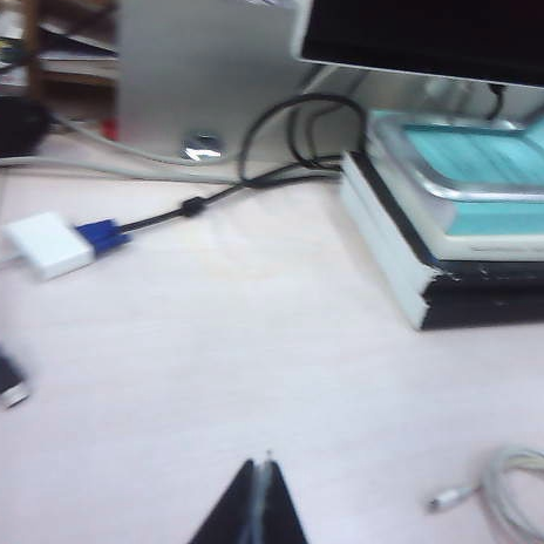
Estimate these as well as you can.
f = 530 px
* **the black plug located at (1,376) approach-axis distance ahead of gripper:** 18 cm
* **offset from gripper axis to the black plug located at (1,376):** left 18 cm; down 13 cm
